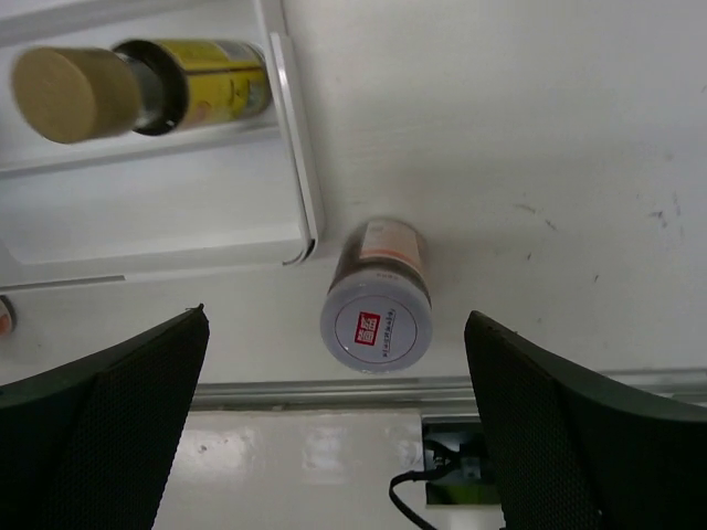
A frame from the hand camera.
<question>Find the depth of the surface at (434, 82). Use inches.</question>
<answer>10.3 inches.</answer>
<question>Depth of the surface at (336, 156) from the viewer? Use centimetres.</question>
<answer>28.9 centimetres.</answer>
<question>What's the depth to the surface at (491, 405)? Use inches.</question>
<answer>4.8 inches.</answer>
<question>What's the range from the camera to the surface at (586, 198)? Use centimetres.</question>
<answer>28.2 centimetres.</answer>
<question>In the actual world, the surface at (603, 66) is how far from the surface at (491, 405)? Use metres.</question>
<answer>0.227 metres.</answer>
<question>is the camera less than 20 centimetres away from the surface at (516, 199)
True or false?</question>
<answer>False.</answer>
